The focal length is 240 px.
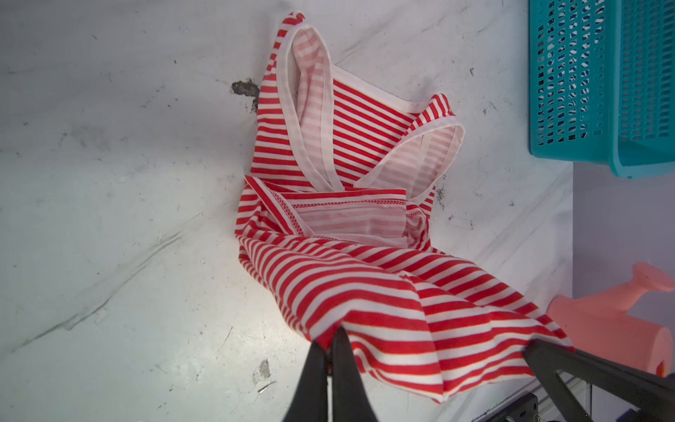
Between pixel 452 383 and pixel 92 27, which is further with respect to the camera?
pixel 92 27

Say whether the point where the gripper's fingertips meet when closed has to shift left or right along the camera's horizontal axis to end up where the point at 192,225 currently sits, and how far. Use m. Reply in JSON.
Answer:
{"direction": "left", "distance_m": 0.117}

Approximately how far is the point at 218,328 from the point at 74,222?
131 millimetres

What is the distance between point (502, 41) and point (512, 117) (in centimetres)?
10.5

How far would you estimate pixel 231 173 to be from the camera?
0.212 m

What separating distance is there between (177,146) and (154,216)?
56mm

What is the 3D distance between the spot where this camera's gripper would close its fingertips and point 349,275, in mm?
27

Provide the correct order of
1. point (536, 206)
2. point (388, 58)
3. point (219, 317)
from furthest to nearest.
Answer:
point (536, 206) → point (388, 58) → point (219, 317)

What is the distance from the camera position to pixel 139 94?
18.4 cm

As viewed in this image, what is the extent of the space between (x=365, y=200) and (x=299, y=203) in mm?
62

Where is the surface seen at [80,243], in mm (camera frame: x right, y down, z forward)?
(-185, 24, 174)

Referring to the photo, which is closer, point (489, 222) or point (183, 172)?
point (183, 172)

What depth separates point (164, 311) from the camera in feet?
0.645

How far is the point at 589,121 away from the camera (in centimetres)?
31.0

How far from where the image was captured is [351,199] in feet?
0.733

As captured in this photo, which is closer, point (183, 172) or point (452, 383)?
point (452, 383)

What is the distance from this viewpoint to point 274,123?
0.217 meters

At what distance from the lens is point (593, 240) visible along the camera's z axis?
18.64 inches

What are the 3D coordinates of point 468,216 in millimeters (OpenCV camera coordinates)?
(195, 12, 338)

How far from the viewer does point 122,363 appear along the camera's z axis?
0.613ft

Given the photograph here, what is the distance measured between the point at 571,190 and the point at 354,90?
485 mm

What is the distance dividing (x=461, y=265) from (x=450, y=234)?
0.586ft

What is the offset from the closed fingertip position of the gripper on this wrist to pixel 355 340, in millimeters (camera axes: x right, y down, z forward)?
(10, -4, -4)

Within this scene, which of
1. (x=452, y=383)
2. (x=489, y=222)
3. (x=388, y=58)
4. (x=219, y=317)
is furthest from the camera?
(x=489, y=222)

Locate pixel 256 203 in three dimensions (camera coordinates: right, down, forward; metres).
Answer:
(-0.066, -0.004, 0.210)

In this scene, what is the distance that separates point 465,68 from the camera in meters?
0.324

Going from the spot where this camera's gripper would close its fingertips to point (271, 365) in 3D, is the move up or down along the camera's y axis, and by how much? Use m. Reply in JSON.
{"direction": "down", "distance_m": 0.094}
